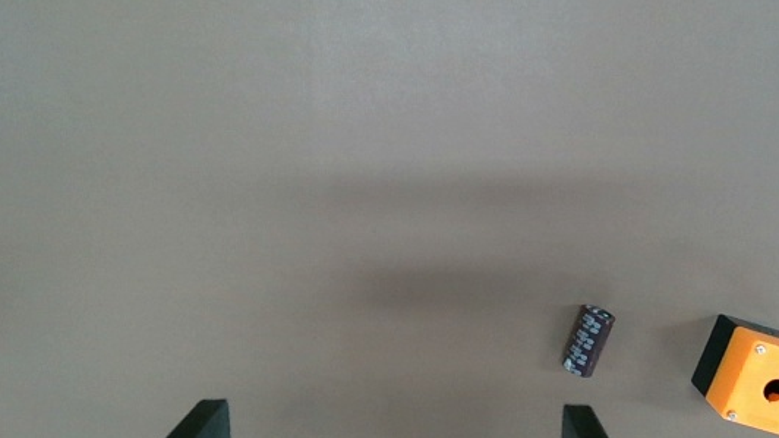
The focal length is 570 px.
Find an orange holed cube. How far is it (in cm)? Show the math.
Position in the image: (766, 380)
Endpoints: (740, 424), (774, 336)
Size in the image = sqrt((774 - 740)^2 + (424 - 336)^2) = 94 px
Real size ≈ 8.2 cm
Depth = focal length * real size / size in the image = 570 * 8.2 / 94 = 49.7 cm
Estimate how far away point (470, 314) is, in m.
0.536
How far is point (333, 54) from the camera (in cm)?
48.9
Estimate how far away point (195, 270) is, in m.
0.526
